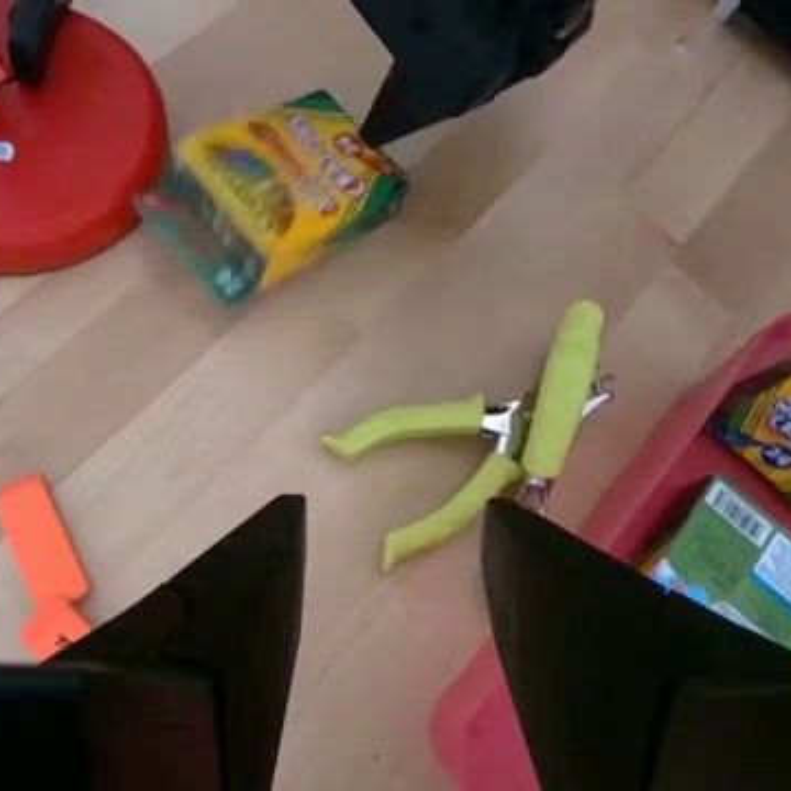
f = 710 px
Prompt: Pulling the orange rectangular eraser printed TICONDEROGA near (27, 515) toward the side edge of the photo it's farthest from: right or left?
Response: Right

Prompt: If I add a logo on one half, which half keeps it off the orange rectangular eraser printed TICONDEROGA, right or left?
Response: Right

